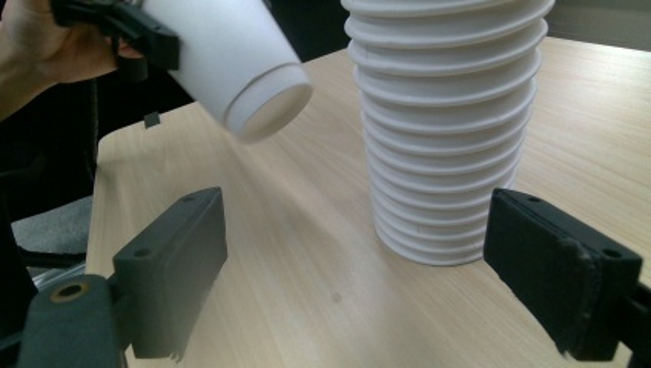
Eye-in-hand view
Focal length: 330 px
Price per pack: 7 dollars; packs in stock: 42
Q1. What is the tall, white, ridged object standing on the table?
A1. It is a stack of white cups nested upside down.

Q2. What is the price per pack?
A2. The price per pack is 7 dollars.

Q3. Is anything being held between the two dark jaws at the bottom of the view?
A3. No, the jaws are open and nothing is gripped between them.

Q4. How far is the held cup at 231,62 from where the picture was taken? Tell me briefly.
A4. 0.185 m from the camera.

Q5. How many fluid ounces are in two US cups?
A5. 16 fluid ounces

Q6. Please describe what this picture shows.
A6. A wrist or gripper camera looks over a light wood table with a tall stack of white cups, while a hand at the upper left uses a black tool to hold another white item, and two dark gripper jaws frame the view.

